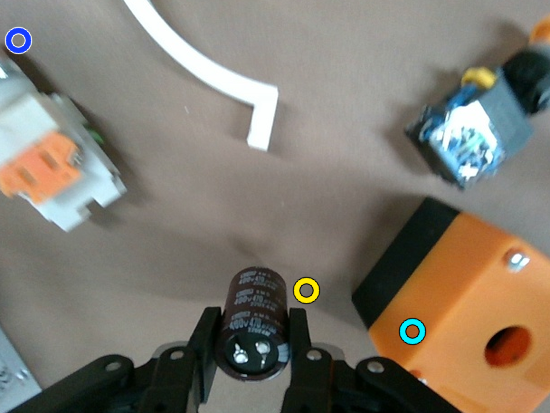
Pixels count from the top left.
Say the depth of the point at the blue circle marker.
5.9 inches.
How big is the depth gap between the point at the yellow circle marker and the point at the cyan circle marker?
2.0 inches.
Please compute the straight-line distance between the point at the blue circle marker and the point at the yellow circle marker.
7.2 inches.
